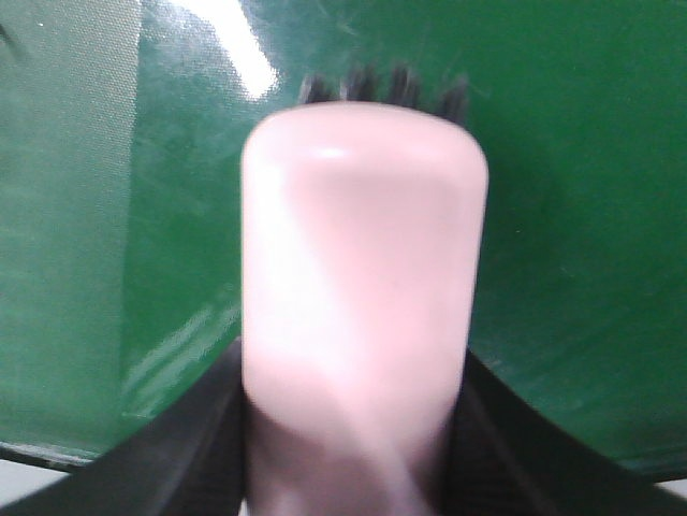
- From this vantage point, how far off is point (111, 454)? Reply in plain English.
- 0.073 m or so.
- In three-dimensional space, how far apart are point (111, 454) and point (418, 303)? Reply in plain English.
- I get 0.051 m.
- Work out how far point (323, 170) is from the camera's viewpoint. Reply in plain English.
- Estimated at 0.083 m.
- distance from camera to point (374, 153)? Reply in plain English.
- Point (374, 153) sits about 0.083 m away.
- Which of point (422, 186) and point (237, 22) is at the greater distance from the camera? Reply in plain English.
- Point (237, 22) lies farther out.
- Is point (418, 303) more than 0.2 m from where the picture was taken? (yes/no)
- no
